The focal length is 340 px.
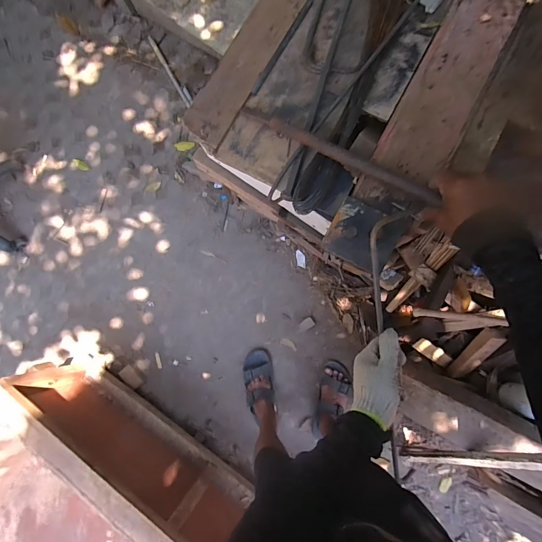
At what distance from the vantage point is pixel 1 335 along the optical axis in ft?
4.677

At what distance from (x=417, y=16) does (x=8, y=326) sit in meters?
1.675

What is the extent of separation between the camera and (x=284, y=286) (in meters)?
1.312

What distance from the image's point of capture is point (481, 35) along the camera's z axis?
0.522 m

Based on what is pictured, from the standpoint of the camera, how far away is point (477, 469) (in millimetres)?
903

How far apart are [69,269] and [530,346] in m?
1.547

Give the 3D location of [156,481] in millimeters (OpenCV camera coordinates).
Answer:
(-327, 607, 1012)

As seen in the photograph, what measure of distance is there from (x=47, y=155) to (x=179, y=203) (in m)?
0.603

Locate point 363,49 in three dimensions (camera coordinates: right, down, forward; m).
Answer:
(0.164, -0.389, 0.584)

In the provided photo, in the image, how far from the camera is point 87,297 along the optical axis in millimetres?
1404

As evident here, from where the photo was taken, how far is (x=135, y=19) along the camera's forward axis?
57.99 inches

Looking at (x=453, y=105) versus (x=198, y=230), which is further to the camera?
(x=198, y=230)

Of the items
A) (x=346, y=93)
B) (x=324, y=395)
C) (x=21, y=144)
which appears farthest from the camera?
(x=21, y=144)

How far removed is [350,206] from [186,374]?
1064 mm

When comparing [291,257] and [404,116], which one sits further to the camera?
[291,257]

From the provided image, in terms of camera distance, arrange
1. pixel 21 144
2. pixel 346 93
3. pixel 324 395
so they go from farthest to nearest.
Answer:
pixel 21 144
pixel 324 395
pixel 346 93

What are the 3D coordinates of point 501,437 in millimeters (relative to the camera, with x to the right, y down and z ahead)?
(558, 402, 799)

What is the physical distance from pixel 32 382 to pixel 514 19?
1.422 metres

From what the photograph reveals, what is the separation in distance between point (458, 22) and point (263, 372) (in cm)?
110.8

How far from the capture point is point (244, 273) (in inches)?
52.69

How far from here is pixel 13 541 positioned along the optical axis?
1.256 m

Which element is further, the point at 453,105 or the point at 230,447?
the point at 230,447

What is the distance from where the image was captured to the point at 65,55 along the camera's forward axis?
1.507m
